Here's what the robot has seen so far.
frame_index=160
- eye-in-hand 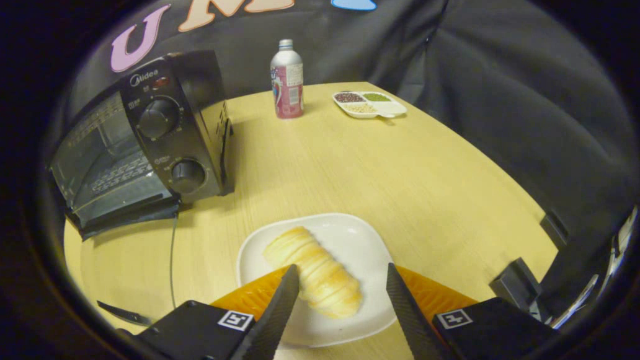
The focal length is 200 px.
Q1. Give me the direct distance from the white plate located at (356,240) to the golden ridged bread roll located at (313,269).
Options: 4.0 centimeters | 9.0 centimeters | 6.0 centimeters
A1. 6.0 centimeters

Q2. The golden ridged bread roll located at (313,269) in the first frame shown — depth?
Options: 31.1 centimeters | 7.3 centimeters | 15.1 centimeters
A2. 15.1 centimeters

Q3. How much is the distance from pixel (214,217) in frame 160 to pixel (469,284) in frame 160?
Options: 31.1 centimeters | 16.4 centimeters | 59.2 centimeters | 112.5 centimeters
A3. 31.1 centimeters

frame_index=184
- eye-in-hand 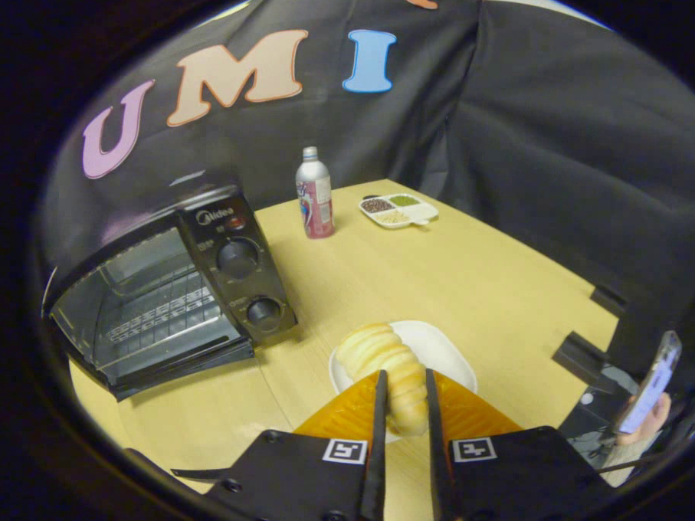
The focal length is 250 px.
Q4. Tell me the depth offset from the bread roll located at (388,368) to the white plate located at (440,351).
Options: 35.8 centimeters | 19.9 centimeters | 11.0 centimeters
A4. 11.0 centimeters

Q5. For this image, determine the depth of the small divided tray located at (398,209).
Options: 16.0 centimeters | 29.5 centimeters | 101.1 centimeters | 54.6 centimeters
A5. 54.6 centimeters

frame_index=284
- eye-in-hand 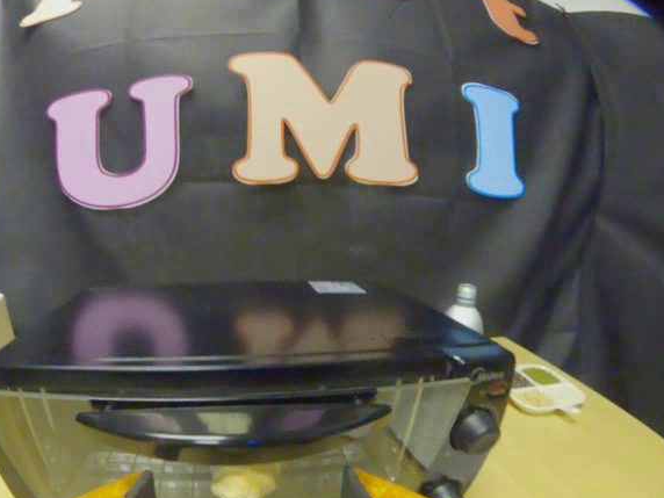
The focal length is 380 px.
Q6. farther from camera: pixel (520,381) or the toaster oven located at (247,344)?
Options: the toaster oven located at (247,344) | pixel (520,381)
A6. pixel (520,381)

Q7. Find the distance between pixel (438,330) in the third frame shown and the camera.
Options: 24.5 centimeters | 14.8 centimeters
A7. 24.5 centimeters

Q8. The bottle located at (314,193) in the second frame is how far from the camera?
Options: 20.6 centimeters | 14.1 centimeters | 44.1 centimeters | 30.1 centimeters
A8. 44.1 centimeters

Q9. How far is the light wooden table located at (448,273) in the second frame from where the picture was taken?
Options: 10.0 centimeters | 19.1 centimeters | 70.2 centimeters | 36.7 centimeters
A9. 36.7 centimeters

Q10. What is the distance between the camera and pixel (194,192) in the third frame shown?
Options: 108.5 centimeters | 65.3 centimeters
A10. 65.3 centimeters

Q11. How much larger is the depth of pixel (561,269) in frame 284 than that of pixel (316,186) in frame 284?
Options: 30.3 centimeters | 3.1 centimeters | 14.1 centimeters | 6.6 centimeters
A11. 14.1 centimeters

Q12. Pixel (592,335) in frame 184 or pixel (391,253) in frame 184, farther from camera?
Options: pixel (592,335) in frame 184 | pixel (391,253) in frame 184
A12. pixel (391,253) in frame 184

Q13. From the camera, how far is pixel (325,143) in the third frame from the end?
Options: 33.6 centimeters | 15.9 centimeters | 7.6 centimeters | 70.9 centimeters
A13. 33.6 centimeters

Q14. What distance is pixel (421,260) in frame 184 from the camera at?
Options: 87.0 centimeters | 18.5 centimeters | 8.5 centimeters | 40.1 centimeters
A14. 40.1 centimeters

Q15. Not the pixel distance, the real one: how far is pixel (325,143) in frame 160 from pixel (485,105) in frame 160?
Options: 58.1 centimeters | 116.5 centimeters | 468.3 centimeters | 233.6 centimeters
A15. 58.1 centimeters

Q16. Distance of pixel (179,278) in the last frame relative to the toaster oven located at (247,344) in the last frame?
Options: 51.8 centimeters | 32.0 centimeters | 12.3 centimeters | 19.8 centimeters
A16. 51.8 centimeters

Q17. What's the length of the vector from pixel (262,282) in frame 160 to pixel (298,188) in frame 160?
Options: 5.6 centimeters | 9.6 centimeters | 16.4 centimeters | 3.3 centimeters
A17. 16.4 centimeters

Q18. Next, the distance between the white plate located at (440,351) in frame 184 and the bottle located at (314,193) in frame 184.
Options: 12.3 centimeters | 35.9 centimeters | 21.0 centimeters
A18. 35.9 centimeters

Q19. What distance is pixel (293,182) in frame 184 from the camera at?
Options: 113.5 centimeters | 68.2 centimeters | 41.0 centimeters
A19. 68.2 centimeters

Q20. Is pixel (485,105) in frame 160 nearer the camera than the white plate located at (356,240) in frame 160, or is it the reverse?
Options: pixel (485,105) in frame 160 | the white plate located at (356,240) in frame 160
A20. the white plate located at (356,240) in frame 160

